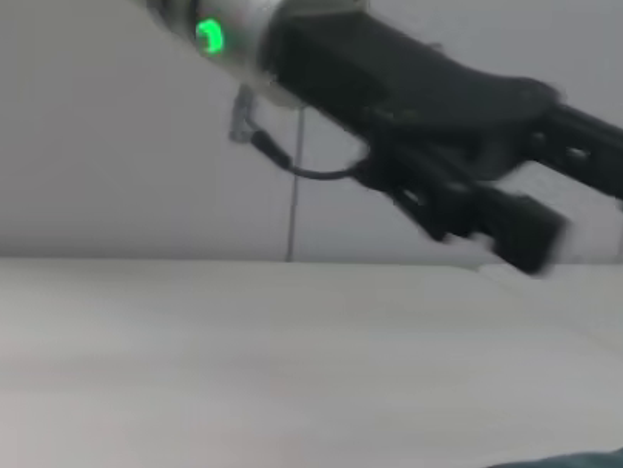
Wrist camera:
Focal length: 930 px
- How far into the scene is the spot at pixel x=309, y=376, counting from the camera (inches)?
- Looks like 24.7 in.
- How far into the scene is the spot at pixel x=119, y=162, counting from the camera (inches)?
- Looks like 33.1 in.
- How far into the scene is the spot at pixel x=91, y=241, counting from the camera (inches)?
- Looks like 33.6 in.
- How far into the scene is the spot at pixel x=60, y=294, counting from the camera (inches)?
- Looks like 29.6 in.
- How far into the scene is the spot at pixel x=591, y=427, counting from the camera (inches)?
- Looks like 23.3 in.
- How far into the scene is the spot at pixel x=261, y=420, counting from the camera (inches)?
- Looks like 21.6 in.
